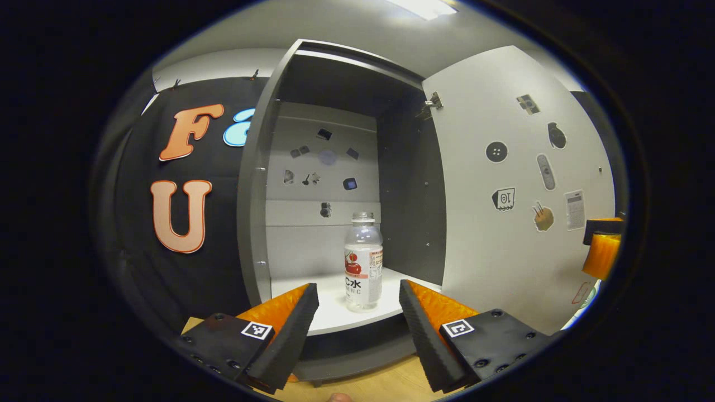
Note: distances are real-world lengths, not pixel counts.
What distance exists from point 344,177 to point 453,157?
0.329 metres

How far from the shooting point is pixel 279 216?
44.7 centimetres

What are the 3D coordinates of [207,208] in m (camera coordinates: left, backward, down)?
(0.525, -0.473, 0.018)

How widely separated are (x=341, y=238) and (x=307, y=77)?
0.525 metres

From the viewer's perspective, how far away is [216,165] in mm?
505

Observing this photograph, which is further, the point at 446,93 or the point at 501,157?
the point at 446,93

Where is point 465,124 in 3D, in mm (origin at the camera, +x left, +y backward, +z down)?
(-222, -277, -183)

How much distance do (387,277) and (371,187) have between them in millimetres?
324

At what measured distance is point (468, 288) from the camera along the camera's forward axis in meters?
0.258

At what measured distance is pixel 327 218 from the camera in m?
0.502

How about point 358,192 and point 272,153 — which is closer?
point 272,153

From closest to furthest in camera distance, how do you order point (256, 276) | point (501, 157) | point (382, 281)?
1. point (256, 276)
2. point (501, 157)
3. point (382, 281)

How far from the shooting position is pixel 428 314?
0.085 meters

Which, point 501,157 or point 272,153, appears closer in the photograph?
point 501,157

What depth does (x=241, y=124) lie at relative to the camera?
568 millimetres

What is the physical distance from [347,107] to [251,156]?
50.1 centimetres

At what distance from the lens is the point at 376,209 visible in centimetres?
57.5

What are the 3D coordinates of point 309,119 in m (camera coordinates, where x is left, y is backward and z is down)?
(0.153, -0.516, -0.316)

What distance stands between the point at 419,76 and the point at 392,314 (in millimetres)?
653

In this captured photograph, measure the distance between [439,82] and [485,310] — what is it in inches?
22.99

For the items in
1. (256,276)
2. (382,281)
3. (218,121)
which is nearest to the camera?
(256,276)

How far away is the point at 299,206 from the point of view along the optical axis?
47.3 cm

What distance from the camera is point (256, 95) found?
604 mm
